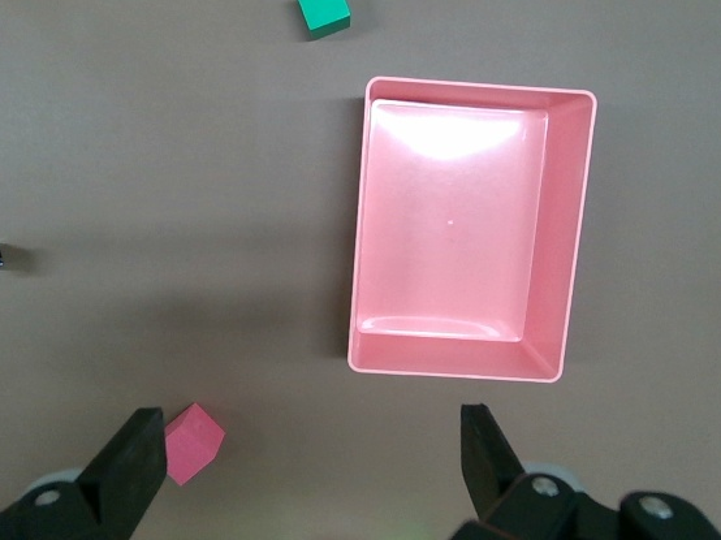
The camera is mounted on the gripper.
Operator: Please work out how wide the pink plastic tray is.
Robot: Probably around 25.6 cm.
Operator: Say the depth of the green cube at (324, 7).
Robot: Around 56.1 cm.
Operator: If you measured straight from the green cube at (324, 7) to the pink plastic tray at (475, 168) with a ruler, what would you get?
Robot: Looks like 26.4 cm.
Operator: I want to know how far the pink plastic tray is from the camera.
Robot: Depth: 63.2 cm.
